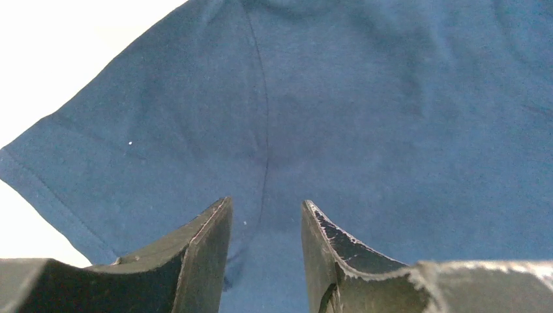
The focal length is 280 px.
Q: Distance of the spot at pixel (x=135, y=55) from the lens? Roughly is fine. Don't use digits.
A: Eighteen centimetres
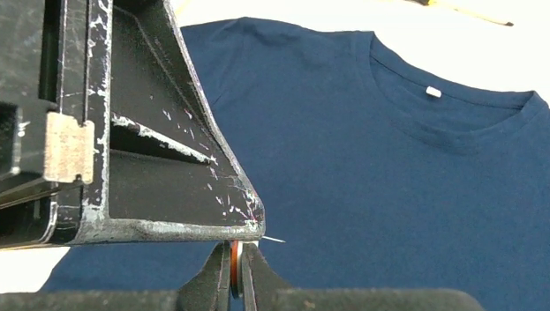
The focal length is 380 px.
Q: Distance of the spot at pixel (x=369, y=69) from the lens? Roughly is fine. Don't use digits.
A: Forty-four centimetres
